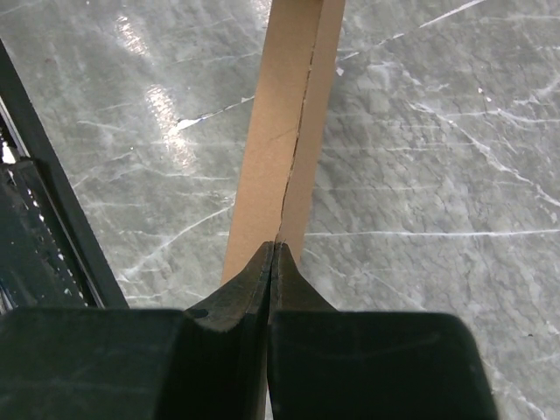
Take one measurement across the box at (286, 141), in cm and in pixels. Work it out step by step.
Real span ≈ 3.9 cm
Edges: (247, 135), (321, 148)
Apparent span = √((321 - 247)² + (148 - 135)²) = 75 px
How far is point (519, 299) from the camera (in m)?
0.314
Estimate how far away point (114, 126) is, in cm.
29.6
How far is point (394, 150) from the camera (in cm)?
29.8
